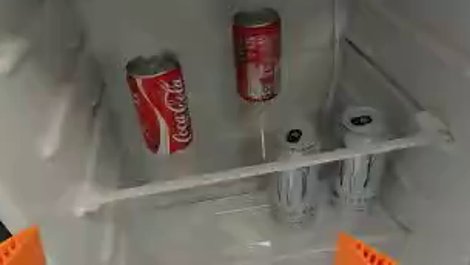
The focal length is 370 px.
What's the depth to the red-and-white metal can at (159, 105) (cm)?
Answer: Its depth is about 38.4 centimetres.
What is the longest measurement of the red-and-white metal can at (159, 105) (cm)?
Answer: Around 11.0 centimetres long.
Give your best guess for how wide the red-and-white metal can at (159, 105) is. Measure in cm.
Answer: Approximately 5.4 centimetres.
